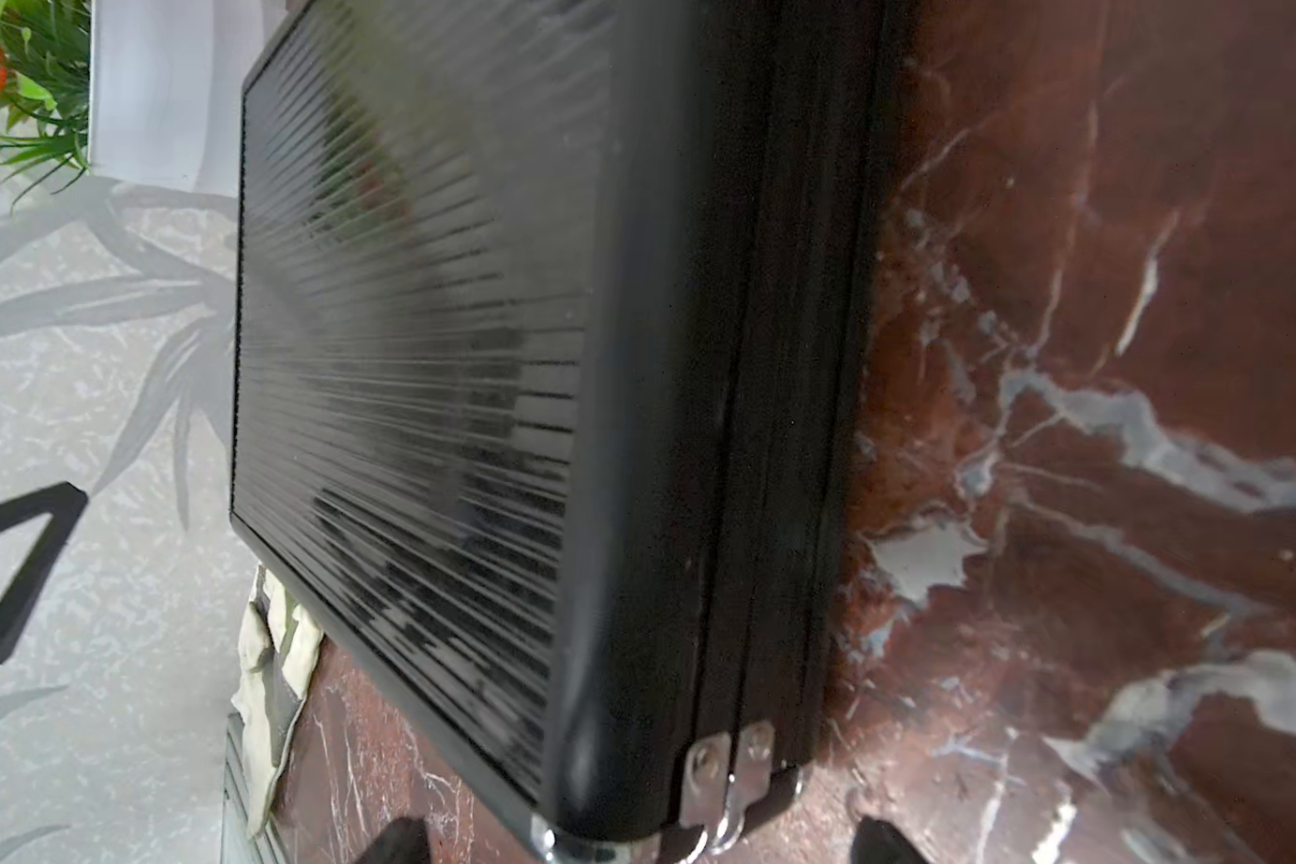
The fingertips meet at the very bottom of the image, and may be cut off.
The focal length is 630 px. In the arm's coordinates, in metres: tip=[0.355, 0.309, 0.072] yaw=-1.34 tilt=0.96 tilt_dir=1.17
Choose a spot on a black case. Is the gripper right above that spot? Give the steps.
Black case: pixel (563, 124)
Where the gripper would land: (678, 827)
Error right in the image ≈ -0.012 m
Error up in the image ≈ 0.106 m
Image right, in the arm's axes = (cos(yaw), sin(yaw)) = (cos(-1.34), sin(-1.34)) = (0.229, -0.973)
Image up, in the arm's axes = (-sin(yaw), cos(yaw)) = (0.973, 0.229)
Move = error right · image right + error up · image up = -0.012 · (0.229, -0.973) + 0.106 · (0.973, 0.229) = (0.100, 0.036) m
Goal = tip + move = (0.355, 0.309) + (0.100, 0.036) = (0.455, 0.345) m
Distance to move = √(0.100² + 0.036²) = 0.106 m
Lined up (within 0.02 m)? 0.106 ≥ 0.02, so no
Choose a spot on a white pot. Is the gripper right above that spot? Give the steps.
White pot: pixel (176, 16)
Where the gripper would land: (678, 827)
Error right in the image ≈ -0.314 m
Error up in the image ≈ 0.278 m
Image right, in the arm's axes = (cos(yaw), sin(yaw)) = (cos(-1.34), sin(-1.34)) = (0.229, -0.973)
Image up, in the arm's axes = (-sin(yaw), cos(yaw)) = (0.973, 0.229)
Move = error right · image right + error up · image up = -0.314 · (0.229, -0.973) + 0.278 · (0.973, 0.229) = (0.199, 0.369) m
Goal = tip + move = (0.355, 0.309) + (0.199, 0.369) = (0.554, 0.678) m
Distance to move = √(0.199² + 0.369²) = 0.419 m
Lined up (within 0.02 m)? 0.419 ≥ 0.02, so no
